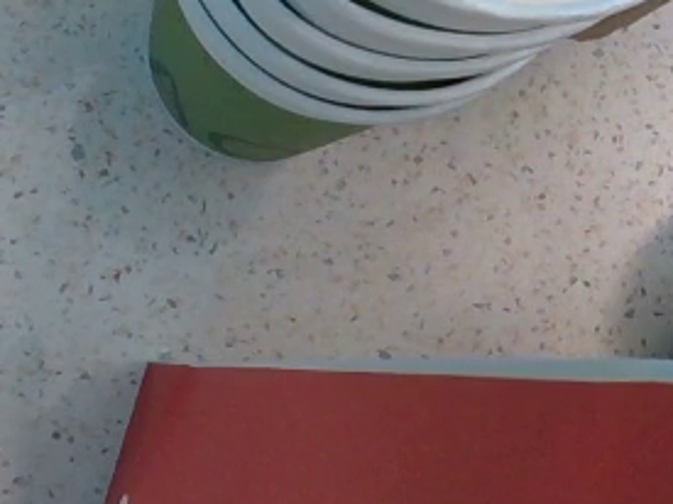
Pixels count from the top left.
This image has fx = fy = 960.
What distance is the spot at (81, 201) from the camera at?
Roughly 292mm.
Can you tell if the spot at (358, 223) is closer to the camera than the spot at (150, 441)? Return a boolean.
False
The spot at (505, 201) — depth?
Roughly 341mm.
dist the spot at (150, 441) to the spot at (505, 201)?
Roughly 163mm.
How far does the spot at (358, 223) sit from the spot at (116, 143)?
Roughly 83mm.
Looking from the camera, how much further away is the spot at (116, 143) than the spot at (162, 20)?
Roughly 50mm.
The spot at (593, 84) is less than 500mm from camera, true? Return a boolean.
True
